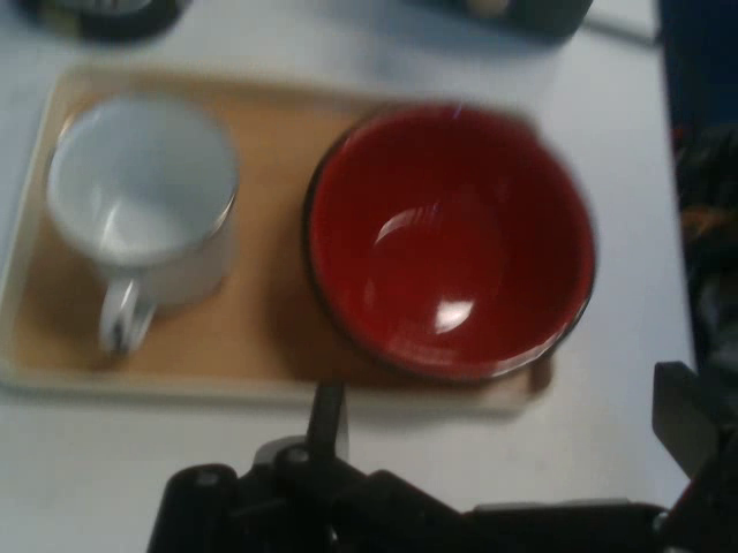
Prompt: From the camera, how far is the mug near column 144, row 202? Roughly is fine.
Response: 35 centimetres.

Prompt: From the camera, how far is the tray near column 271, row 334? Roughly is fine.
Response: 39 centimetres.

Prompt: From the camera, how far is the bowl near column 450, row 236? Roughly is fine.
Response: 41 centimetres.

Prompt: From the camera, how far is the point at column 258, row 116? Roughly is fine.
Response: 44 centimetres.

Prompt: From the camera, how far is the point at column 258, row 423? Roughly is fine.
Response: 37 centimetres.

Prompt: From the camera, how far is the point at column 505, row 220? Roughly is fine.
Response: 41 centimetres.

